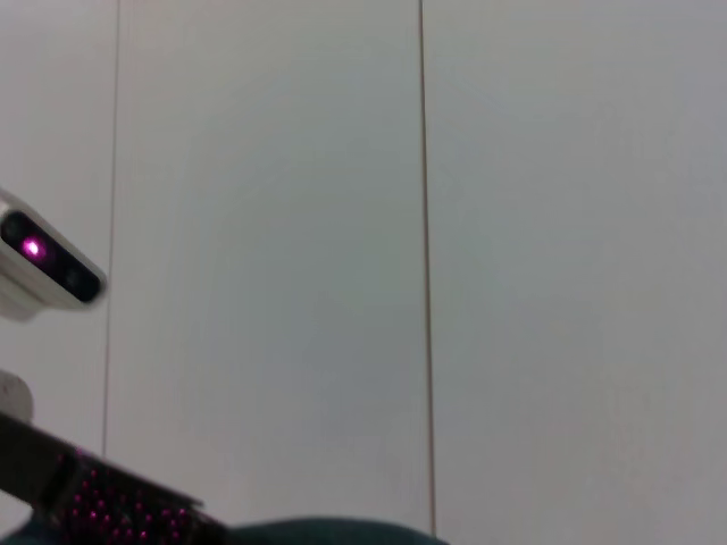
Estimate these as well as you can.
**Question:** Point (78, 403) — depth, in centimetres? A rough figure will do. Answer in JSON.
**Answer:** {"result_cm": 67}

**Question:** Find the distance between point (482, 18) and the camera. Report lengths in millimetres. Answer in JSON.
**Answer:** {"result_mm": 487}

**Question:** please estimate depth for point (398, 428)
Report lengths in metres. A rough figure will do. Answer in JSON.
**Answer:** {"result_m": 0.49}

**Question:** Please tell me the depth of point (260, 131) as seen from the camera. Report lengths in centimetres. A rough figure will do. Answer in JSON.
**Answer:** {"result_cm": 57}

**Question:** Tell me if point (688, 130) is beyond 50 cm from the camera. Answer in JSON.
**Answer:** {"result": false}

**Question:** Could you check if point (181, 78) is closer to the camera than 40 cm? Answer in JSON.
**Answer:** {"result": false}

